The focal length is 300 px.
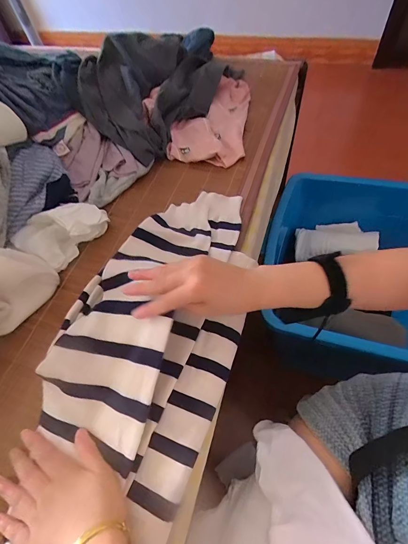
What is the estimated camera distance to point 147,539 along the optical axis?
28.2 cm

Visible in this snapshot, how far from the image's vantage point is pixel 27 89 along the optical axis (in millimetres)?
563

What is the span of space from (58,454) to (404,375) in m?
0.465

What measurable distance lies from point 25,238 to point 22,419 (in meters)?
0.272

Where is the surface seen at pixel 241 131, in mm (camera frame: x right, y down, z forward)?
(79, -292, 623)

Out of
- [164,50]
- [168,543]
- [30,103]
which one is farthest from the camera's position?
[164,50]

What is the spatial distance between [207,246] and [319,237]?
1.549 feet

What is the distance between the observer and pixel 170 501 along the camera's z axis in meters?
0.297

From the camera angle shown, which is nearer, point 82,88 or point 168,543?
point 168,543

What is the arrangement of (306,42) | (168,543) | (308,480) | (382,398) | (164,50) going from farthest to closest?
(306,42), (164,50), (382,398), (308,480), (168,543)

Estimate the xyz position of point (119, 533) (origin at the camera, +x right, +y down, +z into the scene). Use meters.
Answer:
(-0.072, 0.223, 0.255)

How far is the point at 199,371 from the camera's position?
36.5cm

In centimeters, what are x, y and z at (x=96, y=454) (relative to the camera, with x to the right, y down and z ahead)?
(-11.5, 19.4, 31.8)

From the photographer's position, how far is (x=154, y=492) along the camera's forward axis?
0.999 ft

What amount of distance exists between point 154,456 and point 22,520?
135 mm

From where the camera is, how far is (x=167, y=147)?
2.021ft

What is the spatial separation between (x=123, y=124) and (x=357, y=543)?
70.3 cm

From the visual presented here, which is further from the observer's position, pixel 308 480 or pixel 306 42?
pixel 306 42

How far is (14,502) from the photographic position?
307mm

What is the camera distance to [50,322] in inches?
17.08

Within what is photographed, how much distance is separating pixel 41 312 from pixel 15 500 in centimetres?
22.5

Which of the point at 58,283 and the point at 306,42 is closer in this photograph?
the point at 58,283

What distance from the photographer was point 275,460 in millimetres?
384
